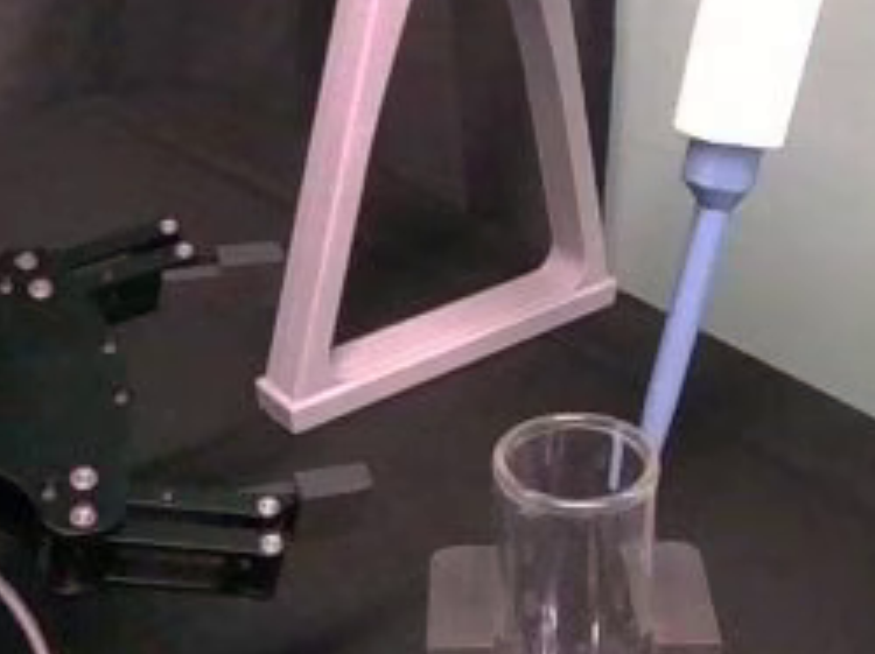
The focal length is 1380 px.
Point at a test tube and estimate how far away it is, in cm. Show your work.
Pixel: (575, 473)
Edges: (498, 640), (652, 640)
Span in the image = 652 - 498 = 154 px
True span ~ 1.6 cm
Distance from the camera = focal length * true span / span in the image = 1380 * 1.6 / 154 = 14.3 cm
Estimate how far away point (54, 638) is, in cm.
40.7
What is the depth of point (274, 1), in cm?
82.0
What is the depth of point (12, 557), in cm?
42.6
